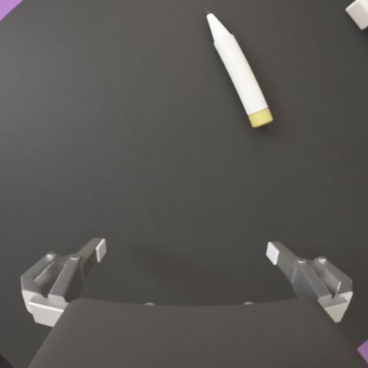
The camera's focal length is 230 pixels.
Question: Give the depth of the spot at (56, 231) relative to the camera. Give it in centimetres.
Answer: 16.1

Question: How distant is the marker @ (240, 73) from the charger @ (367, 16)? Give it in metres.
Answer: 0.151

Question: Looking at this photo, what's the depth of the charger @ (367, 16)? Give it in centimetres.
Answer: 12.5

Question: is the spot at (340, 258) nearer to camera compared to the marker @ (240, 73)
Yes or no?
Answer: No.

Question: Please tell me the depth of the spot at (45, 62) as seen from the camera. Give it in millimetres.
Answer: 142

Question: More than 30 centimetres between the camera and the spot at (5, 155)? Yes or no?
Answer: No.

